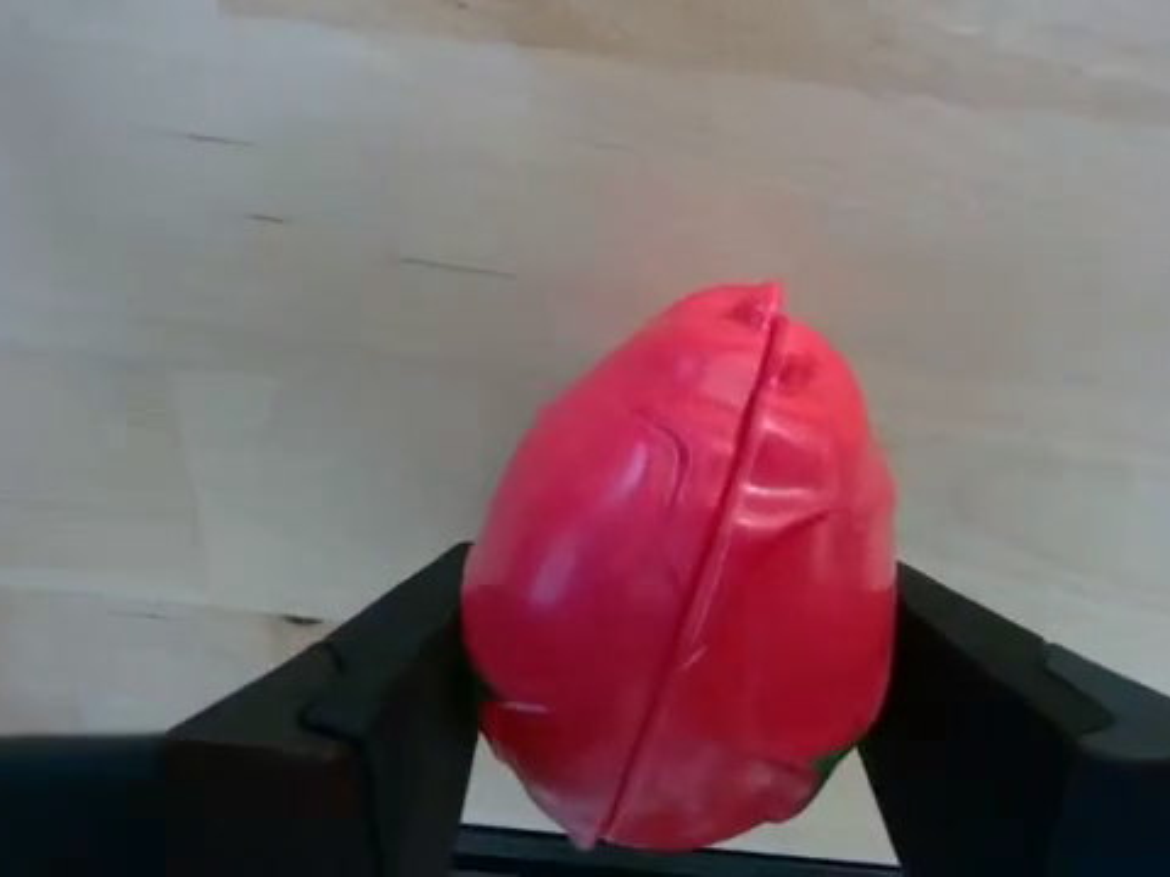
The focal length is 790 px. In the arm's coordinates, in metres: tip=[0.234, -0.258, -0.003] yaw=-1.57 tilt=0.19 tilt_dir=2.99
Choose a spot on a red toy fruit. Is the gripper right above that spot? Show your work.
Red toy fruit: pixel (683, 607)
Where the gripper would land: (673, 583)
Offset right in the picture ~ -0.001 m
Offset up in the picture ~ 0.022 m (measured parallel to the ground, though from here the point appears below the landing spot)
Picture right, in the arm's axes = (cos(yaw), sin(yaw)) = (cos(-1.57), sin(-1.57)) = (0.001, -1.000)
Picture up, in the arm's axes = (-sin(yaw), cos(yaw)) = (1.000, 0.001)
Move = offset right * picture right + offset up * picture up = -0.001 * (0.001, -1.000) + 0.022 * (1.000, 0.001) = (0.022, 0.001) m
Goal = tip + move = (0.234, -0.258) + (0.022, 0.001) = (0.256, -0.257) m
Distance to move = sqrt(0.022**2 + 0.001**2) = 0.022 m
Lined up (within 0.02 m)? 0.022 >= 0.02, so no
